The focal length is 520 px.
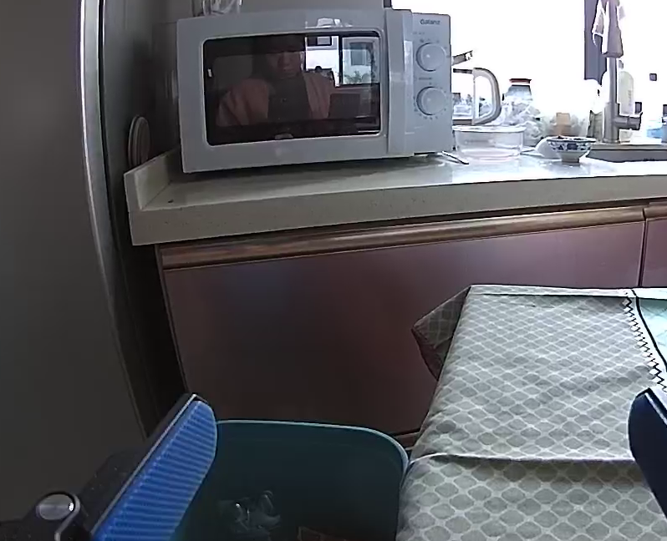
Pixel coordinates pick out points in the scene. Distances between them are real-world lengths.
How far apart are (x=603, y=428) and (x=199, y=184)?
61.5 centimetres

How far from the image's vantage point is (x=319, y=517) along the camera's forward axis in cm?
39.5

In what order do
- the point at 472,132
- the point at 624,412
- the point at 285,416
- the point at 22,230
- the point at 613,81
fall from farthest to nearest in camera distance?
the point at 613,81
the point at 472,132
the point at 285,416
the point at 22,230
the point at 624,412

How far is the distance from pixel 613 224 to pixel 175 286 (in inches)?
24.96

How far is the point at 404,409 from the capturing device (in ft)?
2.40

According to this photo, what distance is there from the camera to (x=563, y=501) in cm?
22.3

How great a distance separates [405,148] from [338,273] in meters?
0.27

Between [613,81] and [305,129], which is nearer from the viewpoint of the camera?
[305,129]

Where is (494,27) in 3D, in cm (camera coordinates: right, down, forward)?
(42.6, -67.5, 126.0)

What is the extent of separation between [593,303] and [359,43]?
0.53 m

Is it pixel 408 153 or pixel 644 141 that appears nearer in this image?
pixel 408 153

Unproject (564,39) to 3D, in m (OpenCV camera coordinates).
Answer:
(0.662, -0.688, 1.296)

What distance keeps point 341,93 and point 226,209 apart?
29.8cm

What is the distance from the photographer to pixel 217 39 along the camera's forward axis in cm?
72.4

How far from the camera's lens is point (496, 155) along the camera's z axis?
87.2 cm

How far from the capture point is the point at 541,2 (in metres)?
1.25

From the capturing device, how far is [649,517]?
19.8 centimetres

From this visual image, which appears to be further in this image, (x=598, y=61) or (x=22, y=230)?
(x=598, y=61)

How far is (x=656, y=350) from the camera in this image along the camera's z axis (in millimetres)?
349

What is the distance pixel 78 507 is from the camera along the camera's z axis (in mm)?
72

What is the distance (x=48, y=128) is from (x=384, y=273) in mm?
440

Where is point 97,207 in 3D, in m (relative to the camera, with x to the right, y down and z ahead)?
(-0.253, -0.063, 0.503)

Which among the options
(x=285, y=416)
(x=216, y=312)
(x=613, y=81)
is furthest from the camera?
(x=613, y=81)
